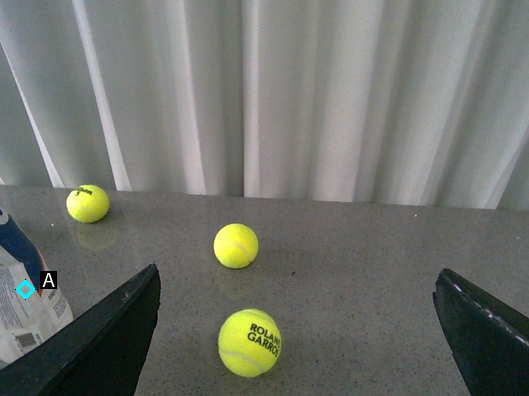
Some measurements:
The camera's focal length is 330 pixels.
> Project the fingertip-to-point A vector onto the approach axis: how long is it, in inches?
4.8 inches.
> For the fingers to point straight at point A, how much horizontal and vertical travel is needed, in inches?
Left by 8.2 inches, down by 5.1 inches.
